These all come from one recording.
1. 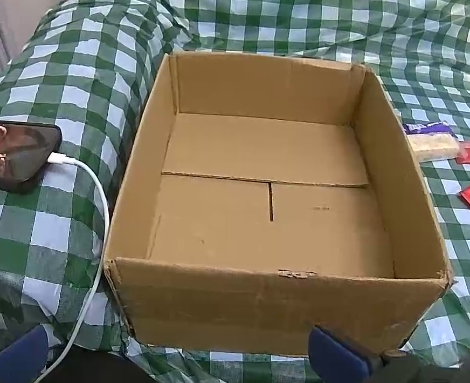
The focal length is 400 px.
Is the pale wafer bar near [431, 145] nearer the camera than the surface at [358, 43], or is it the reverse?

the pale wafer bar near [431, 145]

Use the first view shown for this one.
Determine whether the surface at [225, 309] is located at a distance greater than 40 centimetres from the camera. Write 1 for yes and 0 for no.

0

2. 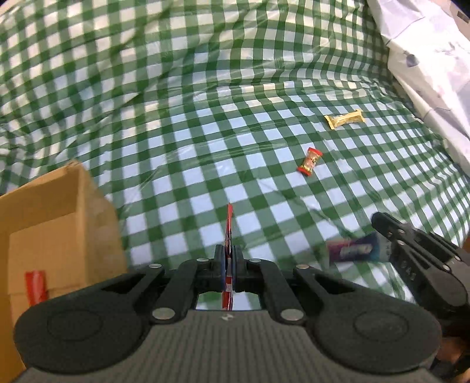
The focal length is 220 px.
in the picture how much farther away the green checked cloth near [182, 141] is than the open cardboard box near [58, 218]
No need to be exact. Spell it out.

twelve centimetres

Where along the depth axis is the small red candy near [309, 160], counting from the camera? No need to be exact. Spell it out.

forty centimetres

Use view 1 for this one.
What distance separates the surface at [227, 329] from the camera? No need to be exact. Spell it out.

thirty-four centimetres

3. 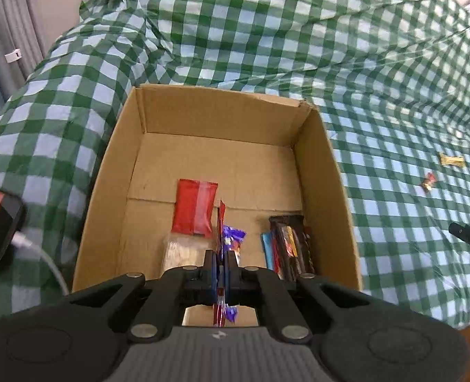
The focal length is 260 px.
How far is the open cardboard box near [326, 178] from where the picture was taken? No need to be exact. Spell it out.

thirty-three centimetres

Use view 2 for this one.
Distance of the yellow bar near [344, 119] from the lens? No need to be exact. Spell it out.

forty-five centimetres

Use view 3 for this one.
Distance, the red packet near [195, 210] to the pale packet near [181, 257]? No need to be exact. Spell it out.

seven centimetres

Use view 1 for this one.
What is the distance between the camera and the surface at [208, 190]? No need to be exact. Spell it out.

forty-seven centimetres

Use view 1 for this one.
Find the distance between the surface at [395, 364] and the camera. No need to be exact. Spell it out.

nine centimetres

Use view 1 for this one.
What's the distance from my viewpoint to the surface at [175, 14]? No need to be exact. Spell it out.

seventy-one centimetres

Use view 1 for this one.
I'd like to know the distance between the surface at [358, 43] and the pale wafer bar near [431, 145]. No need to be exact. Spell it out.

twenty-eight centimetres

